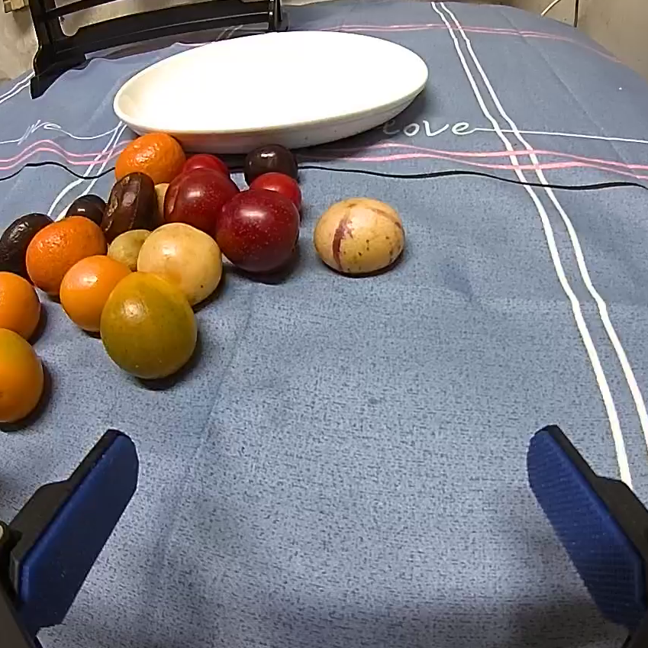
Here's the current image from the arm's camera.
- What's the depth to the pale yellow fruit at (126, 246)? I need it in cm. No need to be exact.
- The pale yellow fruit at (126, 246) is at a depth of 21 centimetres.
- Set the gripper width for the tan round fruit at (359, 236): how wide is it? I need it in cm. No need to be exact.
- The real-world width of the tan round fruit at (359, 236) is close to 4 centimetres.
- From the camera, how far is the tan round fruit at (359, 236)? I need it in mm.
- From the lens, the tan round fruit at (359, 236) is about 200 millimetres away.
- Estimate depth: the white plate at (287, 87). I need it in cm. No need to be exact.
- The depth of the white plate at (287, 87) is 38 centimetres.
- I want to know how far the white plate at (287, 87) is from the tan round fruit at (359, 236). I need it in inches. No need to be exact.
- The distance separating the white plate at (287, 87) and the tan round fruit at (359, 236) is roughly 10 inches.
